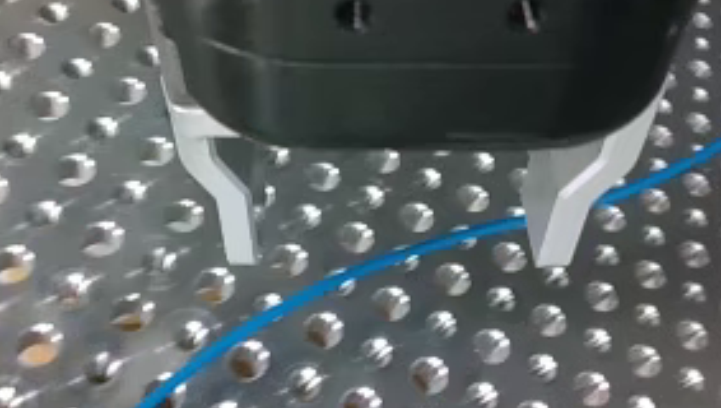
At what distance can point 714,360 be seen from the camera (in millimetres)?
218

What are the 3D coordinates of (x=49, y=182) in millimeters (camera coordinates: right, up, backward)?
(-74, 5, -183)

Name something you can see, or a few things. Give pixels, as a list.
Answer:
- thin blue cable (368, 266)

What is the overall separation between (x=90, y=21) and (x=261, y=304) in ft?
0.31

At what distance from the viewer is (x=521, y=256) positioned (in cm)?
21.6

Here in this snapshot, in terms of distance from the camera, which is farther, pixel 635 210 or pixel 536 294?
pixel 635 210

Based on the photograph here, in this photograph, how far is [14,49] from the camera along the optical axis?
199 mm

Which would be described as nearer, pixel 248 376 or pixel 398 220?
pixel 248 376

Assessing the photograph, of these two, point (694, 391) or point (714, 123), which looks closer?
point (694, 391)

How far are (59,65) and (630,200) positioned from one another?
17.0 centimetres

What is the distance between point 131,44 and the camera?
8.34 inches

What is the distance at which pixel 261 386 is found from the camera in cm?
17.4

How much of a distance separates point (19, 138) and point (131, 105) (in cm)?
2.9

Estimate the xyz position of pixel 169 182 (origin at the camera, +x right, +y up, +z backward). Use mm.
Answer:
(-48, 5, -193)

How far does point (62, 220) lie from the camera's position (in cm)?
17.9

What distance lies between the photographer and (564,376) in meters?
0.20

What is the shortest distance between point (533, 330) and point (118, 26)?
0.14 metres

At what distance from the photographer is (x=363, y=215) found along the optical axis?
0.677 ft
